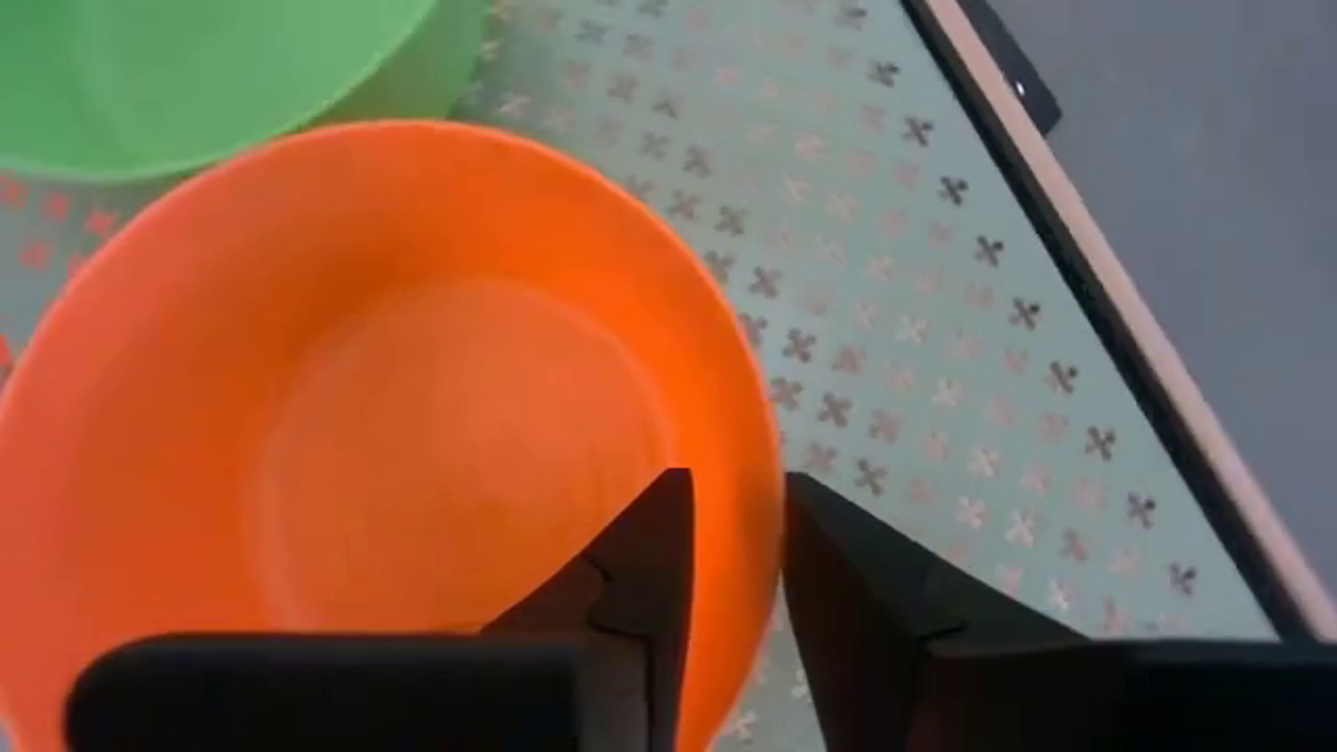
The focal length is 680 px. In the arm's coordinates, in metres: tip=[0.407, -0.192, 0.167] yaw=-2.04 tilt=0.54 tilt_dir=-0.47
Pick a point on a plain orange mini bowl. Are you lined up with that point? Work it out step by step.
Plain orange mini bowl: at (391, 351)
Going straight down, the gripper lands at: (734, 495)
Gap right in the image ≈ -0.068 m
Gap up in the image ≈ 0.030 m
Image right, in the arm's axes = (cos(yaw), sin(yaw)) = (cos(-2.04), sin(-2.04)) = (-0.452, -0.892)
Image up, in the arm's axes = (-sin(yaw), cos(yaw)) = (0.892, -0.452)
Move = gap right × image right + gap up × image up = -0.068 × (-0.452, -0.892) + 0.030 × (0.892, -0.452) = (0.057, 0.047) m
New position = tip + move = (0.407, -0.192) + (0.057, 0.047) = (0.464, -0.145) m
Distance to move = √(0.057² + 0.047²) = 0.074 m
Lined up (within 0.02 m)? 0.074 ≥ 0.02, so no
